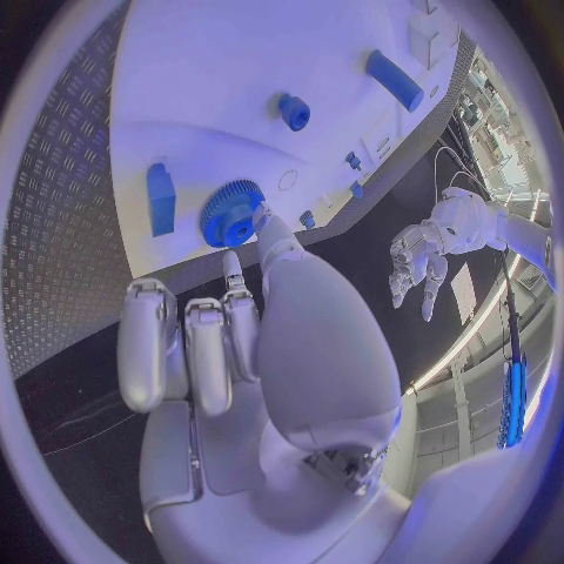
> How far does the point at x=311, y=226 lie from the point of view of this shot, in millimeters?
approximately 243mm
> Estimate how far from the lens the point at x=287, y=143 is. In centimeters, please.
approximately 9.2cm
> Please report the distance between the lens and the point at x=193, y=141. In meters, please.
approximately 0.065m
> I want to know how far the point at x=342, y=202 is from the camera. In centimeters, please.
approximately 31.4cm
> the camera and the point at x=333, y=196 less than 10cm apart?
nope
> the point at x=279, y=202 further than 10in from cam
nope
